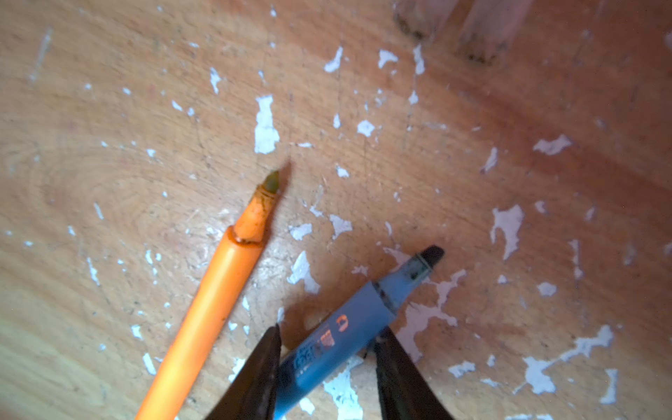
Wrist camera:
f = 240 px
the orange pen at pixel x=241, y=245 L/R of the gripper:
Left.
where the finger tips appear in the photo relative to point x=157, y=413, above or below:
Above.
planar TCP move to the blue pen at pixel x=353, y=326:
1.0 centimetres right; 1.4 centimetres up.
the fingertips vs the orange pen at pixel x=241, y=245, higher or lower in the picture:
Lower.
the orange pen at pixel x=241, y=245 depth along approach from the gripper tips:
0.6 centimetres.
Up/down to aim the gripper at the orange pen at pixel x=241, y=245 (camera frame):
Up.
